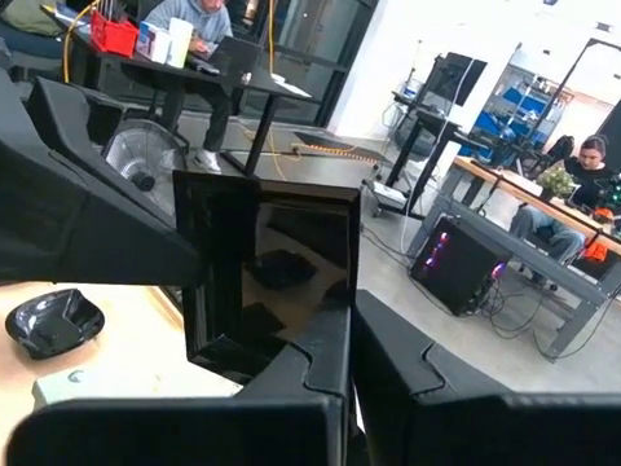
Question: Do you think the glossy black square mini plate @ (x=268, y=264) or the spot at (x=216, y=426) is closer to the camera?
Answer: The spot at (x=216, y=426)

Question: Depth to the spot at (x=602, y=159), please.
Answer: 316 centimetres

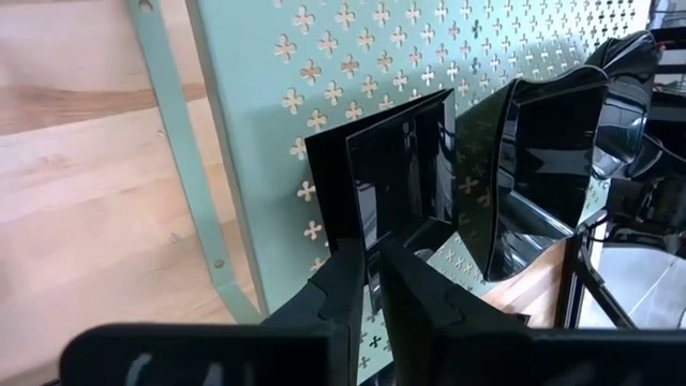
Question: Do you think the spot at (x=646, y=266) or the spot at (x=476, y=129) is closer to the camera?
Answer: The spot at (x=476, y=129)

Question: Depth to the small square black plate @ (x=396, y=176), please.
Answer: 13 centimetres

